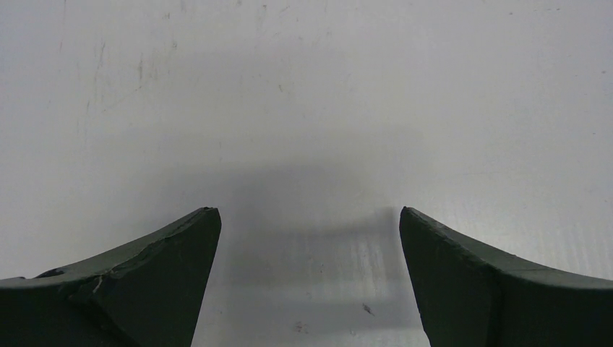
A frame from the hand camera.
- What's the depth of the surface at (280,166) in this frame (cm)?
- 17.5 cm.
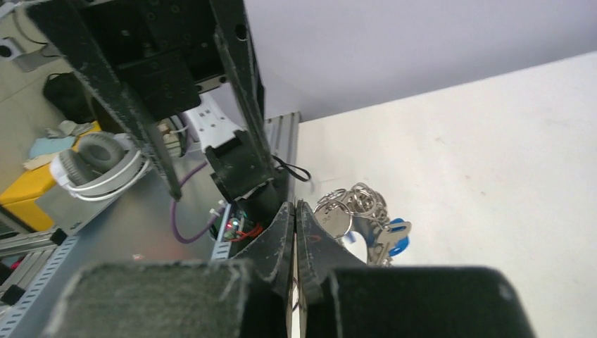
- What's the depth of the surface at (7,215) in this frame (cm)?
- 205.6 cm.
